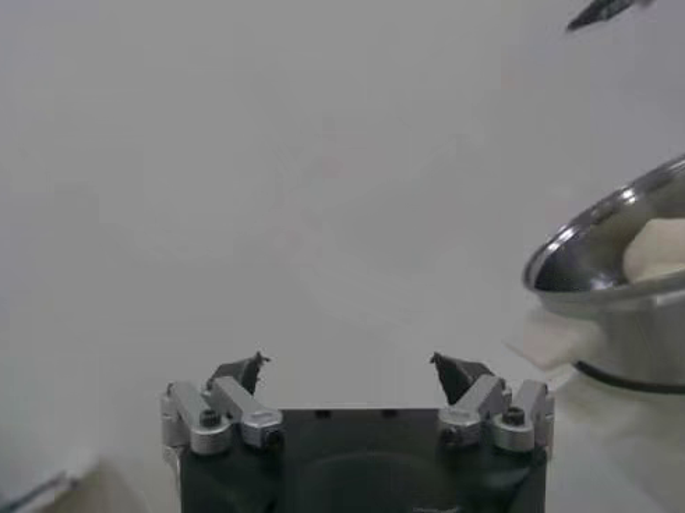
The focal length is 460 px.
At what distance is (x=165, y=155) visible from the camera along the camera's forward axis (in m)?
0.652

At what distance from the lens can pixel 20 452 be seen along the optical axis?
0.682 m

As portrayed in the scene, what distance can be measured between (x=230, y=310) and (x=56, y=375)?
29.0 cm

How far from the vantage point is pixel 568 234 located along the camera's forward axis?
1.410ft

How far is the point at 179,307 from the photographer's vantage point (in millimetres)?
666

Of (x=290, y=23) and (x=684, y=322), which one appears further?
(x=290, y=23)

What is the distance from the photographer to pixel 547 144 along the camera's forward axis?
638 millimetres

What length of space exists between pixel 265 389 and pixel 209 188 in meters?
0.304

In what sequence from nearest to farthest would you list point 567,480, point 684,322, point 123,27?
point 684,322
point 567,480
point 123,27

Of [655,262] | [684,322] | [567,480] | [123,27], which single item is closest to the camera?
[684,322]

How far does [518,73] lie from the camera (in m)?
0.632

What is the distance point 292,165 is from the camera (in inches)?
25.63

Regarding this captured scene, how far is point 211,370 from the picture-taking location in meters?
0.671

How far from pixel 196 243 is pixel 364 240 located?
245mm

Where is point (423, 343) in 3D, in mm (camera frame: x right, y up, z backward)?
(115, -125, -663)

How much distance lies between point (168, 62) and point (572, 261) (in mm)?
574

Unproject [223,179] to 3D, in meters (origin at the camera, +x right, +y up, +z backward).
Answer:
(-0.171, 0.111, -0.654)

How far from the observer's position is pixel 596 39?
0.625 metres

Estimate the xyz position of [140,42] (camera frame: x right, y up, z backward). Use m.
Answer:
(-0.286, 0.301, -0.632)

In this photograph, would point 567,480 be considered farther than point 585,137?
No

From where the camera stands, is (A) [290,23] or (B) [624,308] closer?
(B) [624,308]

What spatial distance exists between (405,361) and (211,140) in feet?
1.388

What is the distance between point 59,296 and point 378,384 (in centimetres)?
49.3
